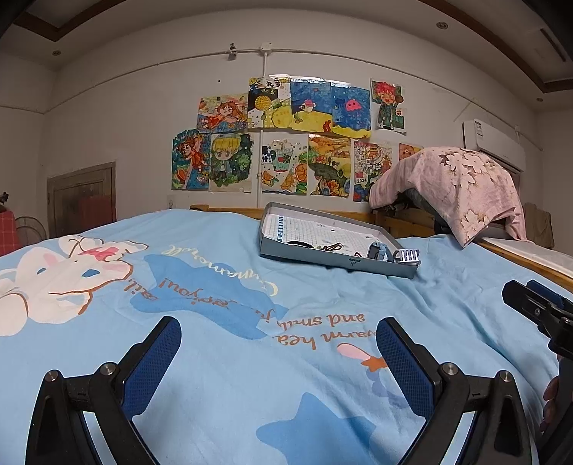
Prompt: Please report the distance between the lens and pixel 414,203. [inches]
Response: 37.6 in

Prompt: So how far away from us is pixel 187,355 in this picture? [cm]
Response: 16.1 cm

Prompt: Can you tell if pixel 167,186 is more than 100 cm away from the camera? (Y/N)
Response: Y

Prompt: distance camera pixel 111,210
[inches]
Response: 51.6 in

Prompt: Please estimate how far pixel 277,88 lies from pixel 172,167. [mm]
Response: 798 mm

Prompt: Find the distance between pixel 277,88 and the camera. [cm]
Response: 123.6 cm

